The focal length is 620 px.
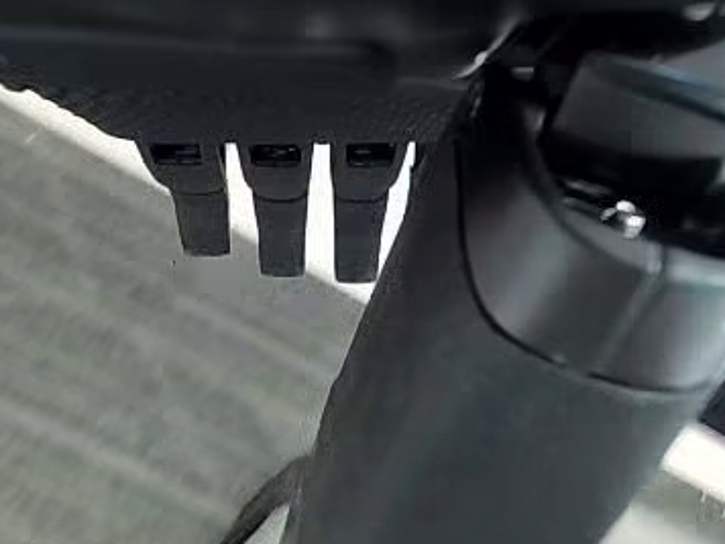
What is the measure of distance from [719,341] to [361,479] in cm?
5.2

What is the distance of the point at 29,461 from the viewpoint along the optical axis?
0.54 meters

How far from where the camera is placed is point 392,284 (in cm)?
8.1

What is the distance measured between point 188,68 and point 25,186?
0.64 m

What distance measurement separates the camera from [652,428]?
0.234 feet

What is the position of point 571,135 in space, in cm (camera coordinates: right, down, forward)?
(2.1, -1.4, 6.2)

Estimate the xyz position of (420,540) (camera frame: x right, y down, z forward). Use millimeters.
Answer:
(8, 39, 92)

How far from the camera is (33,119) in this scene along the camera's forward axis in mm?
628

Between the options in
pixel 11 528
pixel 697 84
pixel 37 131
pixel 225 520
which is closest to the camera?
pixel 697 84

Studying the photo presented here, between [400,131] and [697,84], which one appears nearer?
[697,84]

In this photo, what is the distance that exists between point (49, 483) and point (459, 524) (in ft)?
1.82

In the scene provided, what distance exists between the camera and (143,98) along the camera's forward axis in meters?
0.07

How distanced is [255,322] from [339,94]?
0.59 m

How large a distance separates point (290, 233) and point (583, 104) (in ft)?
0.34

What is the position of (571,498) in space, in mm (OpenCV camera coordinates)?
(26, 28, 78)

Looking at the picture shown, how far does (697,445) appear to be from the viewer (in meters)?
0.67

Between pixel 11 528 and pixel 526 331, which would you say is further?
pixel 11 528

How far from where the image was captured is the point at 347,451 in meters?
0.09

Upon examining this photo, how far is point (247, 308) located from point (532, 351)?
0.59 metres

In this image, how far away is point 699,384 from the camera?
0.221 ft

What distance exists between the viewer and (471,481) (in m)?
0.08

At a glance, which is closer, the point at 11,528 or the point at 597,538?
the point at 597,538

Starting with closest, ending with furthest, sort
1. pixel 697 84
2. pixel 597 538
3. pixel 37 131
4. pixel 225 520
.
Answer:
pixel 697 84 < pixel 597 538 < pixel 225 520 < pixel 37 131
